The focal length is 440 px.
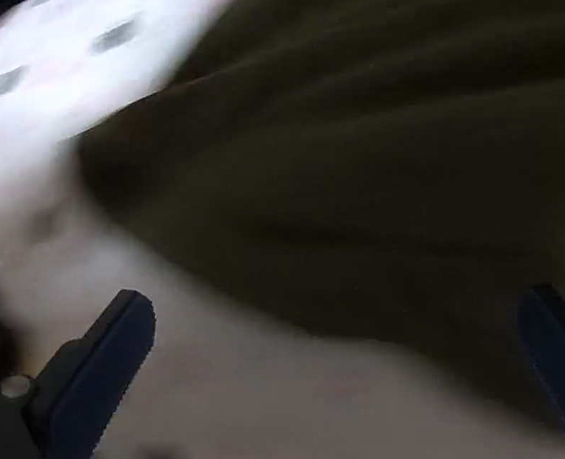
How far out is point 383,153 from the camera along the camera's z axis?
17.7 cm

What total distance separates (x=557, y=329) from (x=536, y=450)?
92 millimetres

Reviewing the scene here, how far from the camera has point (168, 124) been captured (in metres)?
0.23

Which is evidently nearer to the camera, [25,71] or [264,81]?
[264,81]

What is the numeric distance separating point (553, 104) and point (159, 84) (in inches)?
8.87

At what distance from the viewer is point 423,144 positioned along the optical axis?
0.559 feet

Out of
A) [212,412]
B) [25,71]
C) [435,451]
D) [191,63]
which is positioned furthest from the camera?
[25,71]

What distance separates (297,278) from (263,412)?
62mm

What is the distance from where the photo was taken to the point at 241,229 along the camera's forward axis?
7.98 inches

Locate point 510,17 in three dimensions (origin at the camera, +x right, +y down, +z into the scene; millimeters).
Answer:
(103, -95, 163)

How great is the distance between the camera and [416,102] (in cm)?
17.6

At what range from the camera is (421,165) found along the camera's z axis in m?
0.17

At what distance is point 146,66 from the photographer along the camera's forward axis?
27.3 centimetres

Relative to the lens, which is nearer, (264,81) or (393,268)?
(393,268)

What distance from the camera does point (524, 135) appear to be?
0.15 metres

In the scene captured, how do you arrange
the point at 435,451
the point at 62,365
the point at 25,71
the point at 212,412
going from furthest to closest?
the point at 25,71 → the point at 212,412 → the point at 435,451 → the point at 62,365

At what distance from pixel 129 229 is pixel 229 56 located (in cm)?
11.4

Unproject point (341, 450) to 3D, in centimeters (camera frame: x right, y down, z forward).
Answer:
(2.1, 9.1, 16.3)

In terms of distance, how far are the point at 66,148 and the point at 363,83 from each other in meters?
0.22

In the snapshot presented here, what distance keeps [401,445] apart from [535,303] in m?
0.09

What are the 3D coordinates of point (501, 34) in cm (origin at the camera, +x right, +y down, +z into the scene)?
(9.6, -8.5, 16.3)

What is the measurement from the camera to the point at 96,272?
0.25 meters

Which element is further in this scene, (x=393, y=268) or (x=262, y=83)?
(x=262, y=83)
